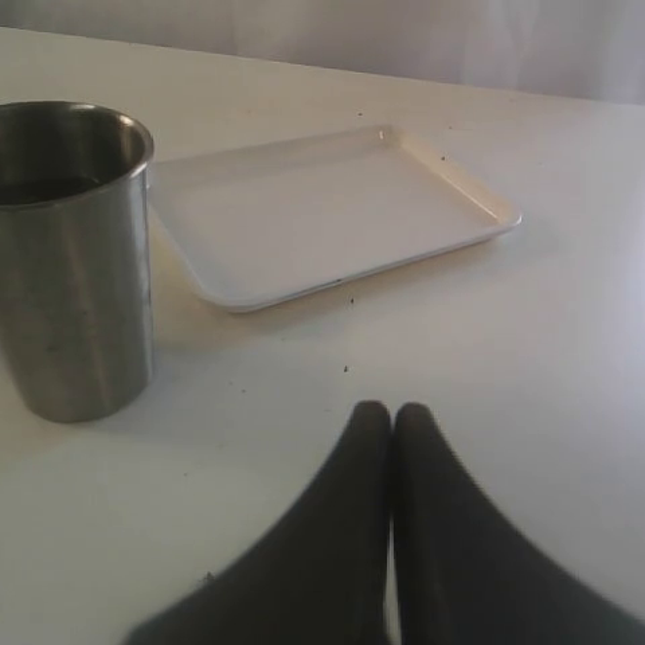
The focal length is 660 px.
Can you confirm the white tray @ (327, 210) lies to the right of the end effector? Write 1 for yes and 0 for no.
0

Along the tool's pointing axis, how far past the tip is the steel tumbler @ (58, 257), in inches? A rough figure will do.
About 5 in.

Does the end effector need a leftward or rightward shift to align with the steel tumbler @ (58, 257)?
Left, as far as I can tell.

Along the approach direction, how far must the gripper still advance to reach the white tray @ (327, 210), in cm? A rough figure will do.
Something like 37 cm.

